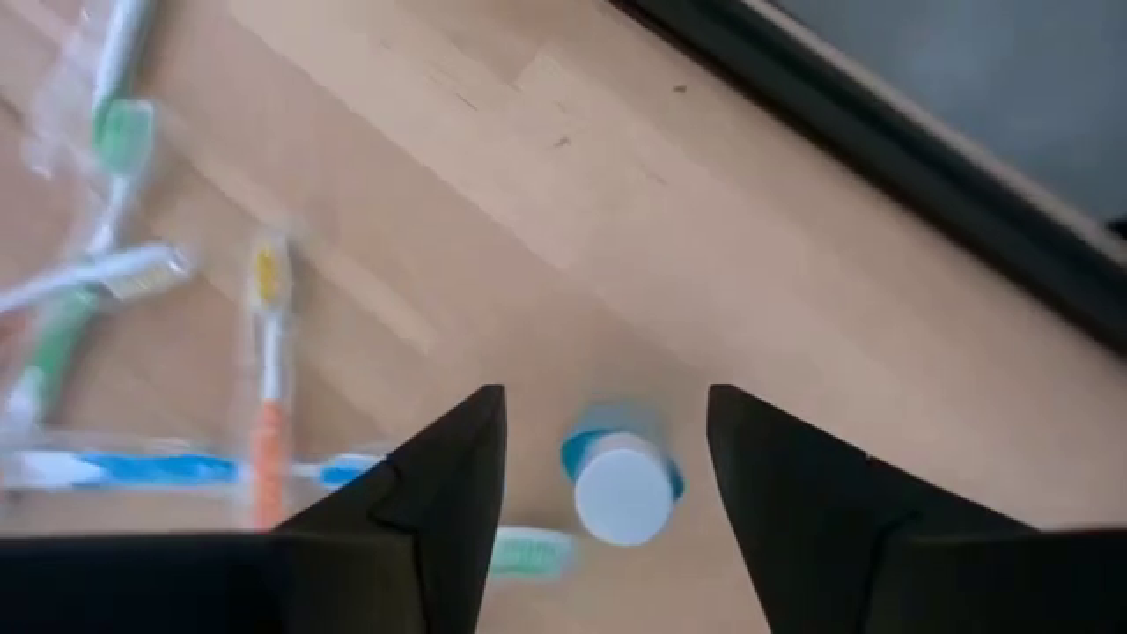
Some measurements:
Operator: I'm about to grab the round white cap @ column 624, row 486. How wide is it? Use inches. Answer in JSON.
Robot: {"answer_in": 0.9}
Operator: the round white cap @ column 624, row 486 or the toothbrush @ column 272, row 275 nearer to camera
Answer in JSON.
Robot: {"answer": "round white cap"}
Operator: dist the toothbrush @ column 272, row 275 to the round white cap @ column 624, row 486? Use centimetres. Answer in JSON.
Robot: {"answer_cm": 17.6}
